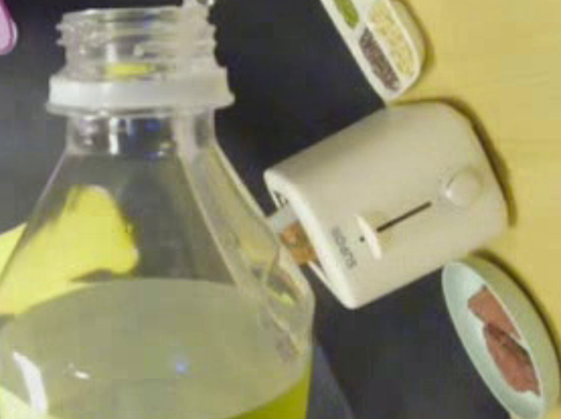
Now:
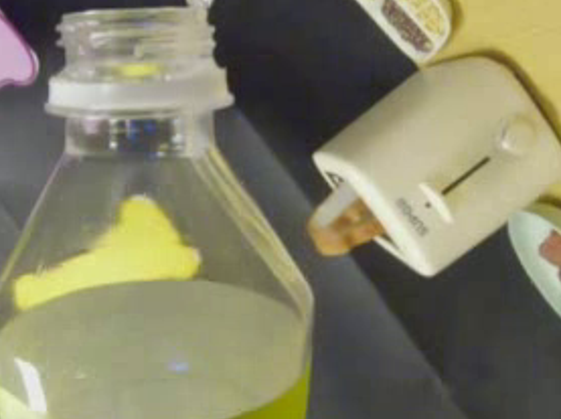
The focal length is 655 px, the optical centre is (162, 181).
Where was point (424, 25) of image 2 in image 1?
[395, 63]
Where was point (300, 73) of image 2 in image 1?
[267, 91]
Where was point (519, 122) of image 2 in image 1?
[467, 173]
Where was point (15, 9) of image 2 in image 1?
out of view
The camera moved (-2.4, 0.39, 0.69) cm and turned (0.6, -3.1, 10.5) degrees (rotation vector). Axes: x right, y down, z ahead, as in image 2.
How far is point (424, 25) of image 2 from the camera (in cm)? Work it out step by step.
In image 1: (395, 63)
Lens distortion: too large to triangulate
Depth by eye ≈ 65.0 cm
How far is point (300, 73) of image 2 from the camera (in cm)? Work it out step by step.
In image 1: (267, 91)
Lens distortion: too large to triangulate
Depth by eye ≈ 77.7 cm
